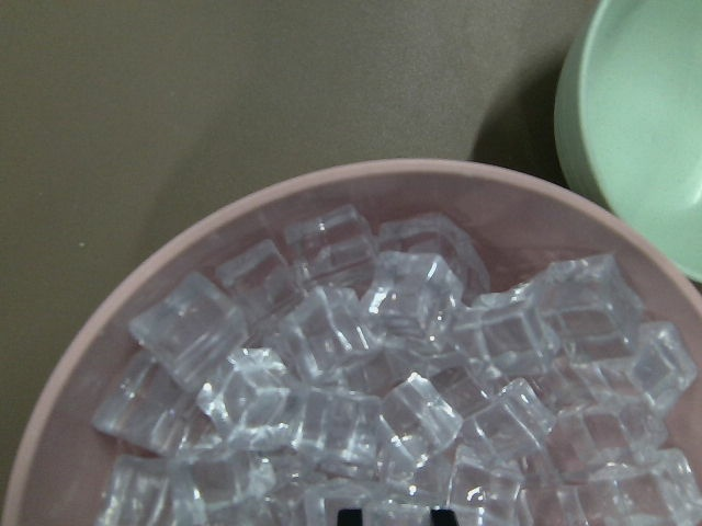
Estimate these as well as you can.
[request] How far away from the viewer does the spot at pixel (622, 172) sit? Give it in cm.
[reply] 22.9 cm
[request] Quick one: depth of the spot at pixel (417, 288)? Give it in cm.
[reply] 15.2 cm
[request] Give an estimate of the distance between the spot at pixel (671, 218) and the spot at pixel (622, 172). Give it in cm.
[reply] 3.0 cm
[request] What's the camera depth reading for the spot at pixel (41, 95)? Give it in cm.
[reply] 20.6 cm
